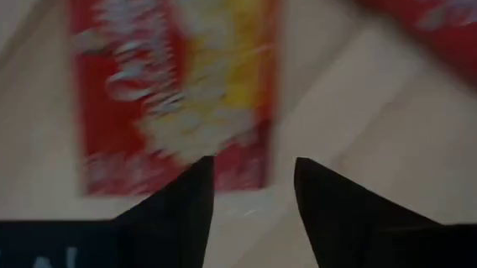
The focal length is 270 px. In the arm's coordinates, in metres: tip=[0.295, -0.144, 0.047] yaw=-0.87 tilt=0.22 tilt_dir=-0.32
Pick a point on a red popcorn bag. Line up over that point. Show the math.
Red popcorn bag: at (441, 1)
Going straight down, the gripper lands at: (237, 139)
Offset right in the picture ≈ 0.115 m
Offset up in the picture ≈ 0.074 m
Picture right, in the arm's axes = (cos(yaw), sin(yaw)) = (cos(-0.87), sin(-0.87)) = (0.645, -0.764)
Picture up, in the arm's axes = (-sin(yaw), cos(yaw)) = (0.764, 0.645)
Move = offset right × picture right + offset up × picture up = 0.115 × (0.645, -0.764) + 0.074 × (0.764, 0.645) = (0.131, -0.040) m
Goal = tip + move = (0.295, -0.144) + (0.131, -0.040) = (0.426, -0.184) m
Length of the move = √(0.131² + (-0.040)²) = 0.137 m
Lined up before the move (within 0.02 m)? 0.137 ≥ 0.02, so no
